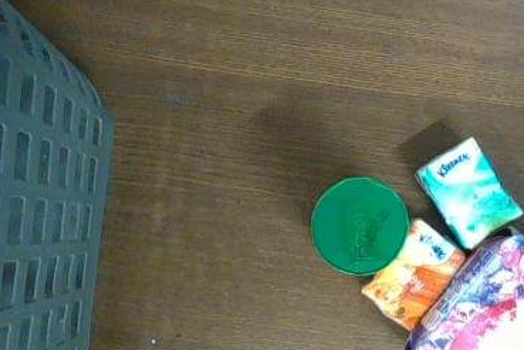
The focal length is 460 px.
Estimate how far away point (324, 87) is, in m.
0.397
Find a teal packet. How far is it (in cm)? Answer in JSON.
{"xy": [460, 184], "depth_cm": 36.0}
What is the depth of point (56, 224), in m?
0.319
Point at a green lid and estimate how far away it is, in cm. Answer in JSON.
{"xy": [359, 218], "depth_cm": 31.0}
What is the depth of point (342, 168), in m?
0.394
